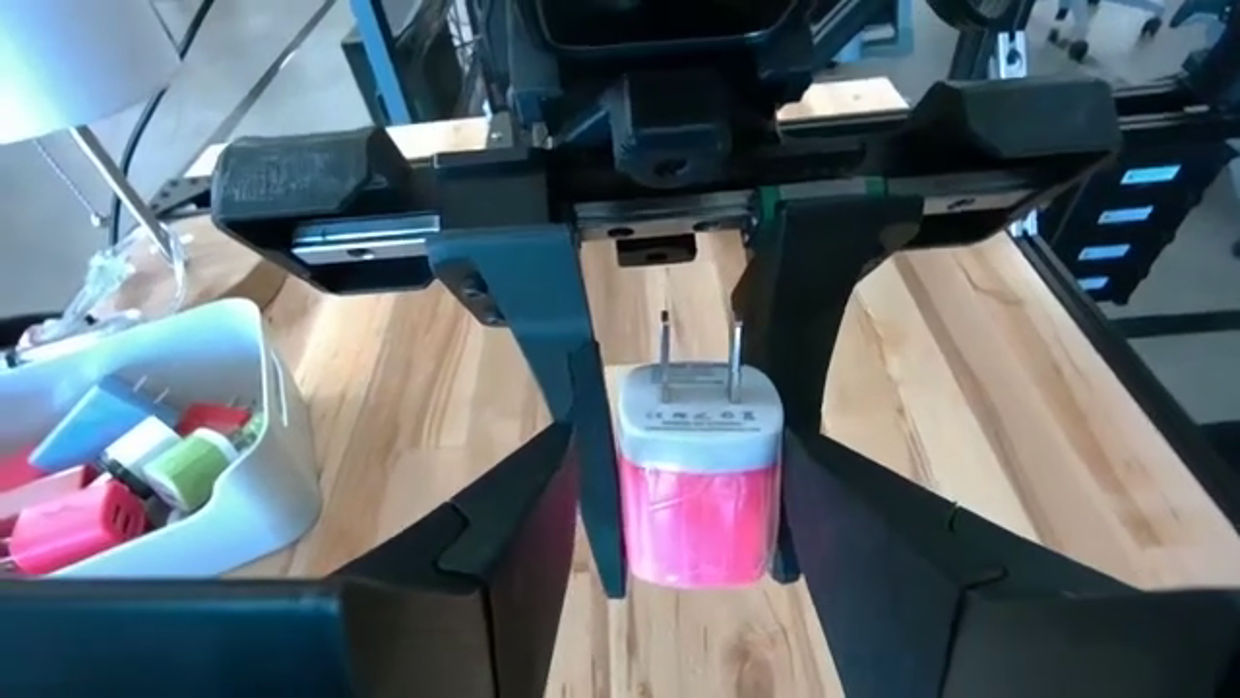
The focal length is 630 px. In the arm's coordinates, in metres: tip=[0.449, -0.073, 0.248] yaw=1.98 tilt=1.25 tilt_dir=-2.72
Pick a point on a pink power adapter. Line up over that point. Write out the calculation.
Pink power adapter: at (698, 493)
Spot straight below the gripper: (681, 463)
Error right in the image ≈ 0.003 m
Error up in the image ≈ -0.003 m
Image right, in the arm's axes = (cos(yaw), sin(yaw)) = (cos(1.98), sin(1.98)) = (-0.398, 0.917)
Image up, in the arm's axes = (-sin(yaw), cos(yaw)) = (-0.917, -0.398)
Move = error right · image right + error up · image up = 0.003 · (-0.398, 0.917) + (-0.003) · (-0.917, -0.398) = (0.002, 0.004) m
Goal = tip + move = (0.449, -0.073) + (0.002, 0.004) = (0.451, -0.069) m
Distance to move = √(0.002² + 0.004²) = 0.004 m
Already lined up (within 0.02 m)? 0.004 < 0.02, so yes
